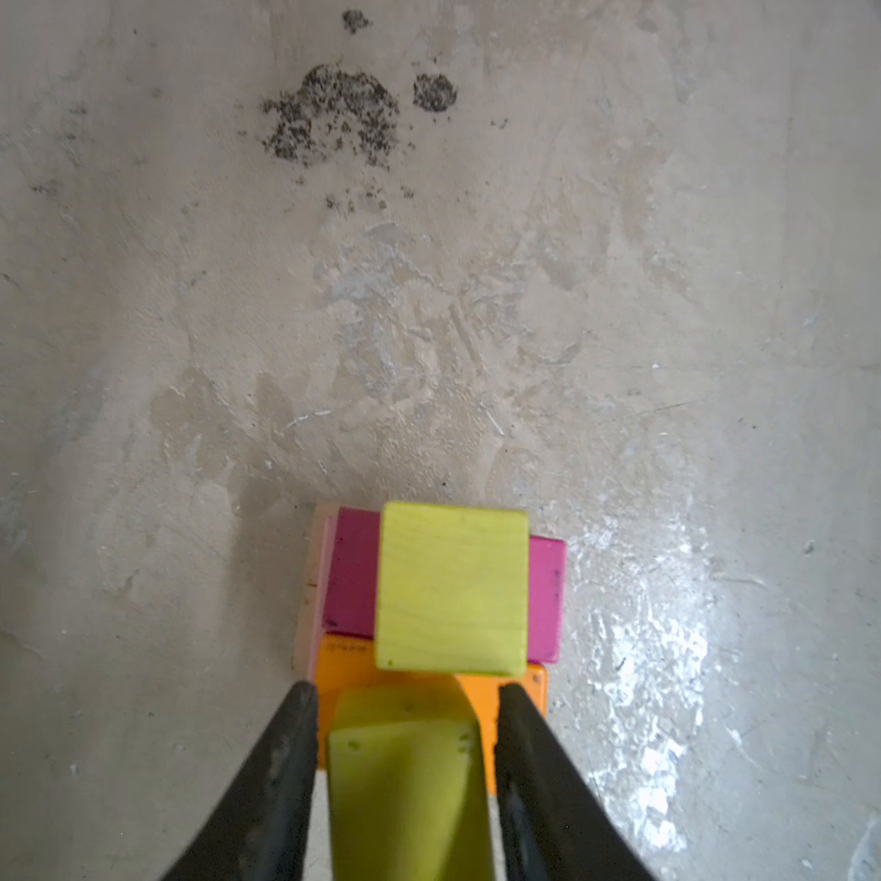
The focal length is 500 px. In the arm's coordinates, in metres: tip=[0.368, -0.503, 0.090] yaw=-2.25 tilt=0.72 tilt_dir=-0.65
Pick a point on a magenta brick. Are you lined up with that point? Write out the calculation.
Magenta brick: at (353, 580)
Where the gripper would land if lowered vertically: (402, 720)
Error right in the picture ≈ -0.013 m
Error up in the picture ≈ 0.024 m
Picture right, in the arm's axes = (cos(yaw), sin(yaw)) = (cos(-2.25), sin(-2.25)) = (-0.628, -0.778)
Picture up, in the arm's axes = (-sin(yaw), cos(yaw)) = (0.778, -0.628)
Move = error right * picture right + error up * picture up = -0.013 * (-0.628, -0.778) + 0.024 * (0.778, -0.628) = (0.027, -0.005) m
New position = tip + move = (0.368, -0.503) + (0.027, -0.005) = (0.395, -0.508) m
Distance to move = sqrt(0.027^2 + (-0.005)^2) = 0.027 m
Lined up (within 0.02 m)? 0.027 >= 0.02, so no
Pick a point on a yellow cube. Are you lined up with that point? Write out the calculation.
Yellow cube: at (407, 777)
Where the gripper would land if lowered vertically: (402, 720)
Error right in the picture ≈ 0.001 m
Error up in the picture ≈ -0.006 m
Picture right, in the arm's axes = (cos(yaw), sin(yaw)) = (cos(-2.25), sin(-2.25)) = (-0.628, -0.778)
Picture up, in the arm's axes = (-sin(yaw), cos(yaw)) = (0.778, -0.628)
Move = error right * picture right + error up * picture up = 0.001 * (-0.628, -0.778) + (-0.006) * (0.778, -0.628) = (-0.005, 0.003) m
New position = tip + move = (0.368, -0.503) + (-0.005, 0.003) = (0.363, -0.500) m
Distance to move = sqrt((-0.005)^2 + 0.003^2) = 0.006 m
Lined up (within 0.02 m)? 0.006 < 0.02, so yes
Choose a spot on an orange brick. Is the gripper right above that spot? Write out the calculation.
Orange brick: at (341, 664)
Where the gripper would land if lowered vertically: (402, 720)
Error right in the picture ≈ -0.016 m
Error up in the picture ≈ 0.005 m
Picture right, in the arm's axes = (cos(yaw), sin(yaw)) = (cos(-2.25), sin(-2.25)) = (-0.628, -0.778)
Picture up, in the arm's axes = (-sin(yaw), cos(yaw)) = (0.778, -0.628)
Move = error right * picture right + error up * picture up = -0.016 * (-0.628, -0.778) + 0.005 * (0.778, -0.628) = (0.014, 0.009) m
New position = tip + move = (0.368, -0.503) + (0.014, 0.009) = (0.382, -0.494) m
Distance to move = sqrt(0.014^2 + 0.009^2) = 0.017 m
Lined up (within 0.02 m)? 0.017 < 0.02, so yes
